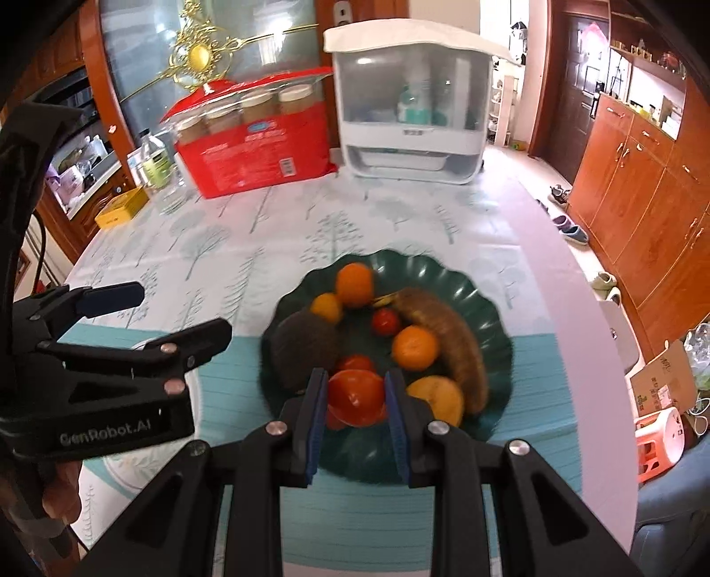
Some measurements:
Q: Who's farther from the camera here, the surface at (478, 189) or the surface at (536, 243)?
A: The surface at (478, 189) is the more distant one.
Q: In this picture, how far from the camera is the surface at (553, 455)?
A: That's 18.1 centimeters.
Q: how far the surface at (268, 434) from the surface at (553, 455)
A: Looks like 26.6 centimeters.
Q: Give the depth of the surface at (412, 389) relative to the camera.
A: 19.7 centimeters or so.
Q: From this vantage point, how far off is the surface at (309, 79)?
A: Depth: 32.6 centimeters.
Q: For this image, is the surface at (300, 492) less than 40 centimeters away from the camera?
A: Yes.
